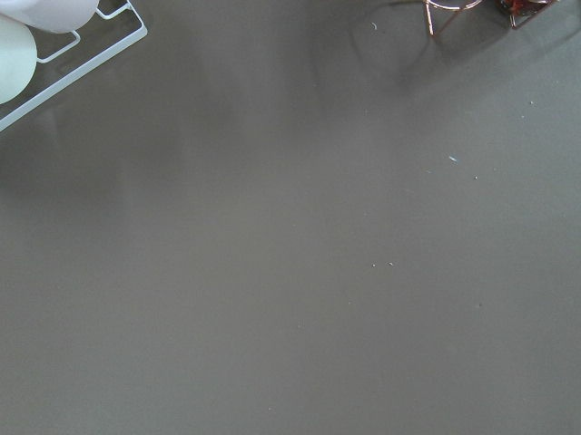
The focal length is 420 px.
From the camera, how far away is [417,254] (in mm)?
425

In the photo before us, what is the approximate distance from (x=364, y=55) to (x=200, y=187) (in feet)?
0.69

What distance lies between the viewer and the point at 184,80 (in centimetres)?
41.0

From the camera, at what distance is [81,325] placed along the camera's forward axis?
0.40 meters

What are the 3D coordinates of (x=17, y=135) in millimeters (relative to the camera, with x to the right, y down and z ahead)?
(-258, -80, 398)

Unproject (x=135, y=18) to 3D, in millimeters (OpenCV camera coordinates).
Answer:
(-149, -194, 406)

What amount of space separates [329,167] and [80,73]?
255mm

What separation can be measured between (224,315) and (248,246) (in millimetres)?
71

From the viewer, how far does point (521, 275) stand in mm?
432

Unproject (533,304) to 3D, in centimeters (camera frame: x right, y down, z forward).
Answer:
(24.8, 8.7, 43.2)

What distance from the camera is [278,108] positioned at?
1.368 feet

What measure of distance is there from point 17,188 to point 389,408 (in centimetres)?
41.7

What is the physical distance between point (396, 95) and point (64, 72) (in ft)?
1.06

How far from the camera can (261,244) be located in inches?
16.28

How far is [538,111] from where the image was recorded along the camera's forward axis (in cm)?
43.7

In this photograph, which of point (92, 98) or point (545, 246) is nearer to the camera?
point (92, 98)

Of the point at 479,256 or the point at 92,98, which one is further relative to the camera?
the point at 479,256

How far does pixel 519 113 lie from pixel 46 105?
47.0cm

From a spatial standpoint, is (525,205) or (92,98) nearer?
(92,98)

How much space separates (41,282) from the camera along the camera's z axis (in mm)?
397

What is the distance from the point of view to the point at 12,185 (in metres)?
0.40
